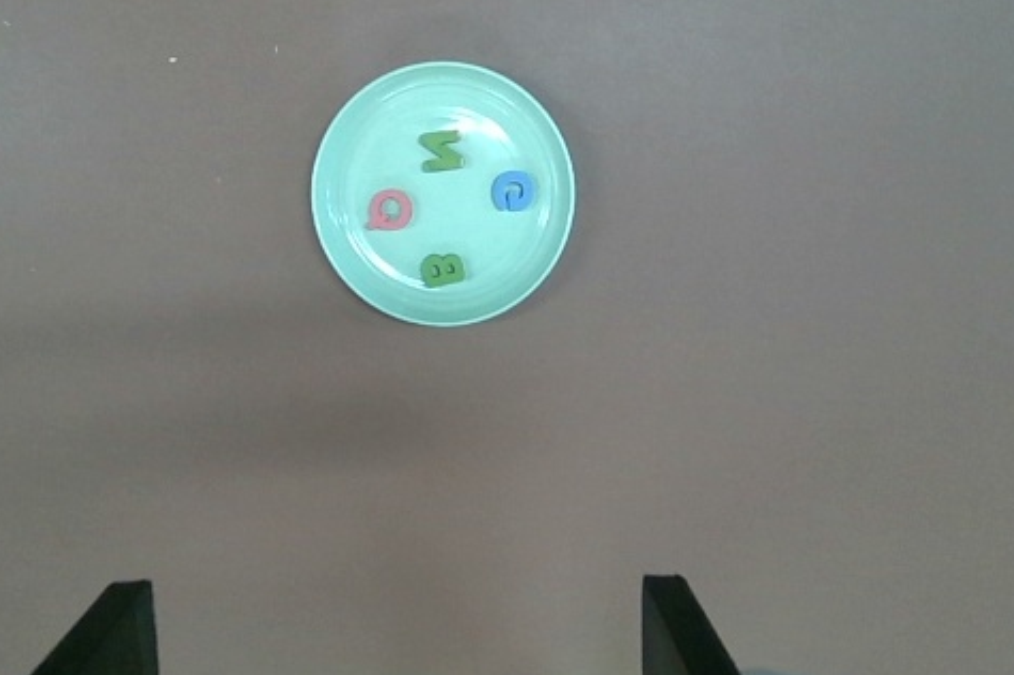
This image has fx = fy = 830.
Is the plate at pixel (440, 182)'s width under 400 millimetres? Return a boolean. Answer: true
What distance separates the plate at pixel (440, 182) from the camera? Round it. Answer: 0.64 metres
